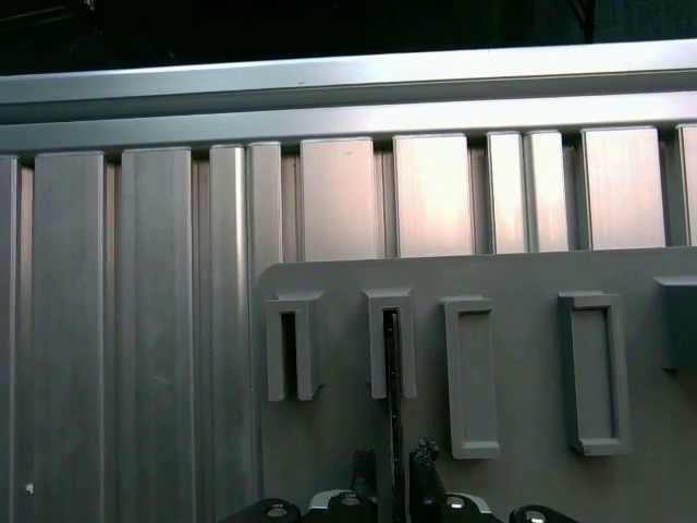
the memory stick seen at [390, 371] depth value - 15.6 centimeters
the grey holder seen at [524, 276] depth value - 17.1 centimeters
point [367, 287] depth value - 17.3 centimeters
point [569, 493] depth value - 16.9 centimeters
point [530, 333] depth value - 17.1 centimeters
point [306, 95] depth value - 18.3 centimeters
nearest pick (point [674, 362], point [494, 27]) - point [674, 362]
